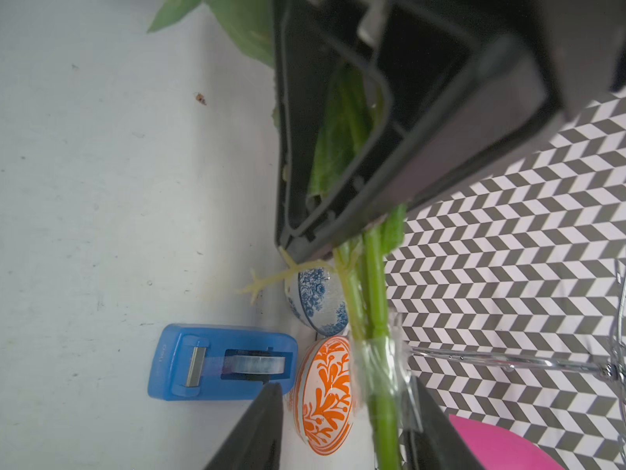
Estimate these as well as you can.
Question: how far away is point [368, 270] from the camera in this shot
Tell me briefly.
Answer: About 73 millimetres.

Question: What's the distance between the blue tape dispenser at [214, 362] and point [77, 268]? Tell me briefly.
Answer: Straight line: 116 millimetres.

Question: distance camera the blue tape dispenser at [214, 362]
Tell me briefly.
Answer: 217 millimetres from the camera.

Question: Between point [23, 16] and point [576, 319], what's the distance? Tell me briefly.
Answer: roughly 638 millimetres

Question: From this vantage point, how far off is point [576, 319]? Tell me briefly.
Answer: Around 356 millimetres.

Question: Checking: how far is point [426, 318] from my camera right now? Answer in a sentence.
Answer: The depth is 470 millimetres.

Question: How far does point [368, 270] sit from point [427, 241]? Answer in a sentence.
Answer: My estimate is 476 millimetres.

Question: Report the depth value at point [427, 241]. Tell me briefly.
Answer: Around 501 millimetres.

